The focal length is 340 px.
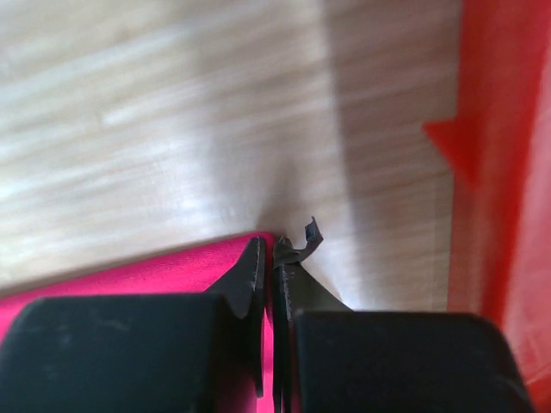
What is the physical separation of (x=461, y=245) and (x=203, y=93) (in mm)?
115

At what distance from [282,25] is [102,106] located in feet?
0.240

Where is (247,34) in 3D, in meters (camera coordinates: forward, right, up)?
(0.109, -0.010, 0.056)

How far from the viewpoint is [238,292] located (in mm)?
86

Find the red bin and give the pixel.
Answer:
(509, 172)

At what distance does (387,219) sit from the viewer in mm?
141

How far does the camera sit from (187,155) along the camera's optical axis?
134 mm

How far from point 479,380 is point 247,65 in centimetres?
10.9

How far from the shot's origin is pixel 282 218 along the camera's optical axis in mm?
145

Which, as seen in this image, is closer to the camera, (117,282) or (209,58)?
(209,58)

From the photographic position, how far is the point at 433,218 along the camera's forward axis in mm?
138

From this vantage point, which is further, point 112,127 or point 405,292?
point 405,292

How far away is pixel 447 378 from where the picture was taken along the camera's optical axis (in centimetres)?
3.0

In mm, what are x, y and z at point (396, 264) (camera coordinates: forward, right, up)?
(152, 54, -26)

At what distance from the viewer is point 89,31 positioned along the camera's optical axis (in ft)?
0.371

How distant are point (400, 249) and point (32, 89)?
0.161 m

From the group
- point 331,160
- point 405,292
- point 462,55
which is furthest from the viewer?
point 405,292

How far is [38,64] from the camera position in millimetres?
120
